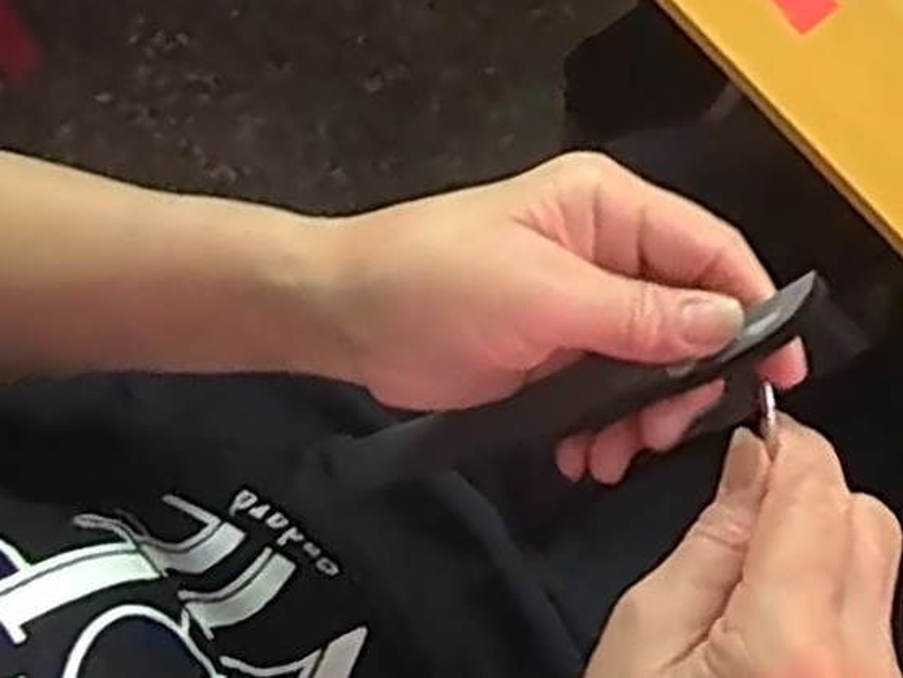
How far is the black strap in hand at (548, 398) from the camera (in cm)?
35.5
